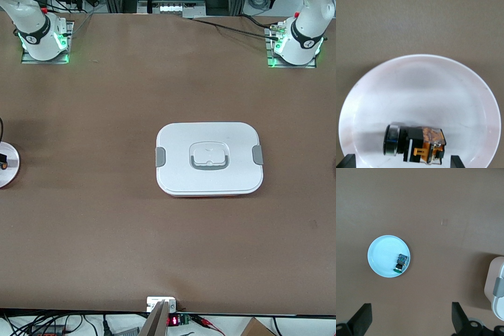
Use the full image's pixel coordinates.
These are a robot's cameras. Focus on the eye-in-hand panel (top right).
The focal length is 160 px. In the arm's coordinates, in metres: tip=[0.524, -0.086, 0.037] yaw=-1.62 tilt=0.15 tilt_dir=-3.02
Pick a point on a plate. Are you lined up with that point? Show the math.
Plate: pixel (447, 96)
Spot straight below the gripper: (404, 155)
Error right in the picture: about 0.052 m
Error up in the picture: about 0.055 m
Picture right, in the arm's axes = (cos(yaw), sin(yaw)) = (cos(-1.62), sin(-1.62)) = (-0.049, -0.999)
Picture up, in the arm's axes = (-sin(yaw), cos(yaw)) = (0.999, -0.049)
Move = error right * picture right + error up * picture up = 0.052 * (-0.049, -0.999) + 0.055 * (0.999, -0.049) = (0.052, -0.055) m
Goal = tip + move = (0.524, -0.086) + (0.052, -0.055) = (0.576, -0.141) m
Distance to move = sqrt(0.052^2 + (-0.055)^2) = 0.076 m
Lined up (within 0.02 m)? 0.076 >= 0.02, so no
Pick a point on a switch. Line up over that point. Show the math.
Switch: pixel (415, 144)
Spot straight below the gripper: (404, 155)
Error right in the picture: about 0.011 m
Error up in the picture: about 0.013 m
Picture right, in the arm's axes = (cos(yaw), sin(yaw)) = (cos(-1.62), sin(-1.62)) = (-0.049, -0.999)
Picture up, in the arm's axes = (-sin(yaw), cos(yaw)) = (0.999, -0.049)
Move = error right * picture right + error up * picture up = 0.011 * (-0.049, -0.999) + 0.013 * (0.999, -0.049) = (0.012, -0.012) m
Goal = tip + move = (0.524, -0.086) + (0.012, -0.012) = (0.536, -0.098) m
Distance to move = sqrt(0.012^2 + (-0.012)^2) = 0.017 m
Lined up before moving (within 0.02 m)? 0.017 < 0.02, so yes
